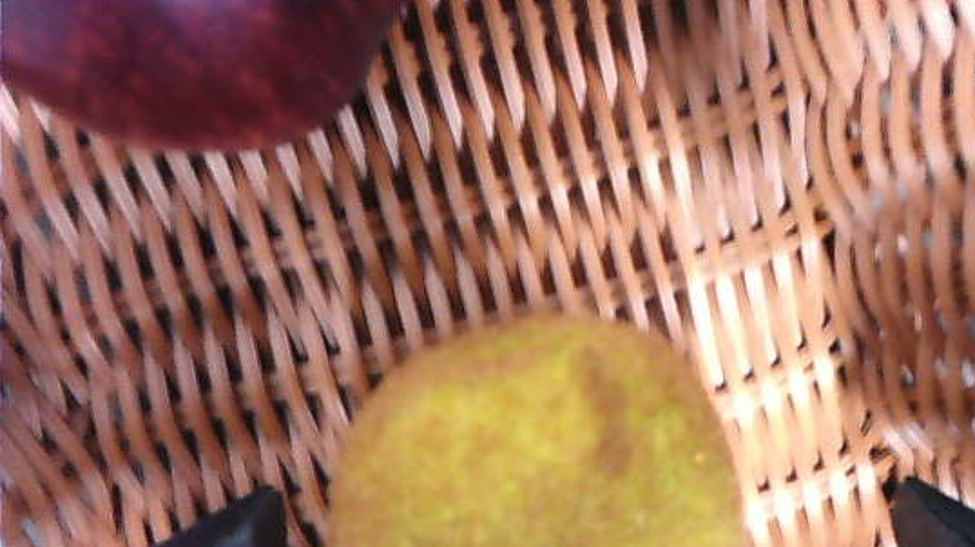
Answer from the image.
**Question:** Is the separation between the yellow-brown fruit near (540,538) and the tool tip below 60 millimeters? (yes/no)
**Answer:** Yes.

